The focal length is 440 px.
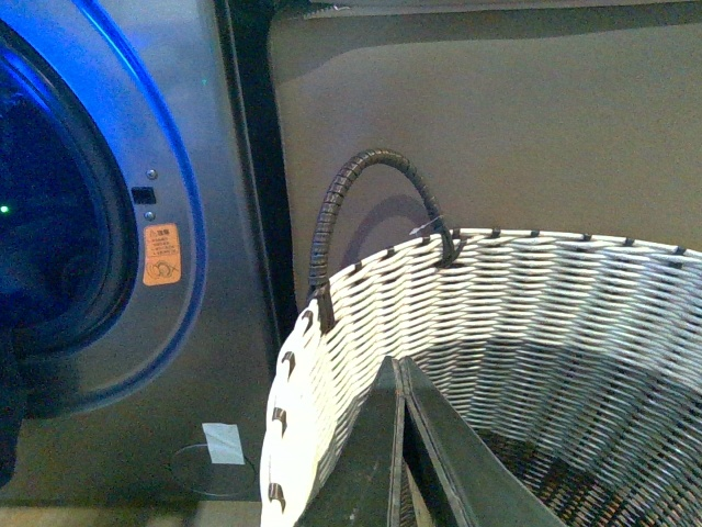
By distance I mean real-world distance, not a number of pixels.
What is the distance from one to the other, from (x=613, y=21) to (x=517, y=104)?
82 mm

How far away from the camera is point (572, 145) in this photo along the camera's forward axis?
0.35m

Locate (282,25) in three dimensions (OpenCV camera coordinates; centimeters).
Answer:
(-5.2, -18.1, 32.4)

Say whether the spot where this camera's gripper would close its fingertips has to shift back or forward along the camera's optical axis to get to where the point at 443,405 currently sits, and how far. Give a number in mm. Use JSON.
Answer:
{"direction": "back", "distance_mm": 21}

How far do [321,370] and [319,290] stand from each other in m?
0.06

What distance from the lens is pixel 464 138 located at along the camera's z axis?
0.35m

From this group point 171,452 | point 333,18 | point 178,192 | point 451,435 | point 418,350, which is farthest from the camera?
point 171,452

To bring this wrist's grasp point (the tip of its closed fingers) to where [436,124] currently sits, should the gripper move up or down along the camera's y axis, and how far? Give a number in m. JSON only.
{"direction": "up", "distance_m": 0.138}

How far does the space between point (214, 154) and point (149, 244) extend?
10.8 centimetres

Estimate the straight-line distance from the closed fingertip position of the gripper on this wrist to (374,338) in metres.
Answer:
0.27

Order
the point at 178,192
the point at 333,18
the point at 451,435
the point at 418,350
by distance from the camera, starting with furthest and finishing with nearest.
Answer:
the point at 418,350, the point at 178,192, the point at 333,18, the point at 451,435

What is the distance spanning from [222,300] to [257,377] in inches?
3.89

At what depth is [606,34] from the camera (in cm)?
31.5

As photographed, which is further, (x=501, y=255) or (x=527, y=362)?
(x=527, y=362)

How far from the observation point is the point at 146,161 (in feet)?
1.16

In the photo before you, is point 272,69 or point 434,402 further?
point 272,69

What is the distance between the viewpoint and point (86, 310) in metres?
0.43

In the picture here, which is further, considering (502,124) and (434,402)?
(502,124)

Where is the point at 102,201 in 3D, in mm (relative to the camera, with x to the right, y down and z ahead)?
(-214, -58, 372)

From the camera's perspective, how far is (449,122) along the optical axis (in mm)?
348

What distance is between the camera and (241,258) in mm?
391

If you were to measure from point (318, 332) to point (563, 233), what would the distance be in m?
0.23

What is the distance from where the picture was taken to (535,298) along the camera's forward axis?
0.40m

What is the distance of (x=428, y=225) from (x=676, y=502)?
0.36 meters

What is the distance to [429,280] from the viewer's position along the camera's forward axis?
37.6cm

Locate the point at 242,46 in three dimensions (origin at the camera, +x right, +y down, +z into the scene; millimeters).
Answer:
(-81, -166, 325)

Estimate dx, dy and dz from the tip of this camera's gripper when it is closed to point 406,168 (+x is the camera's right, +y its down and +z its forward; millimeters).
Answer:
(34, -99, 233)
